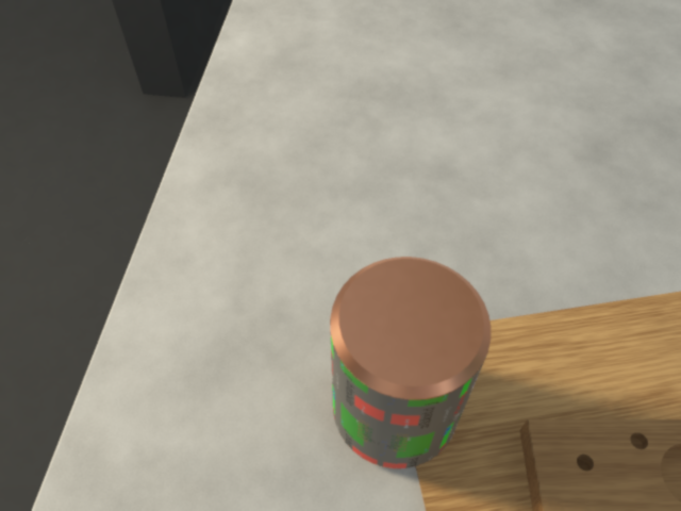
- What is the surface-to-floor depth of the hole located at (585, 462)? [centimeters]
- 1.0 centimeters.
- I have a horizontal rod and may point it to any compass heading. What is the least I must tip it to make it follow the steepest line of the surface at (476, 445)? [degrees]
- 0°.
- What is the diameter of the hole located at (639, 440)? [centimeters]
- 0.9 centimeters.
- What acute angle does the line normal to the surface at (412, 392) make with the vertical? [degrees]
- 45°.
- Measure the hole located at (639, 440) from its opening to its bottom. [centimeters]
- 0.7 centimeters.
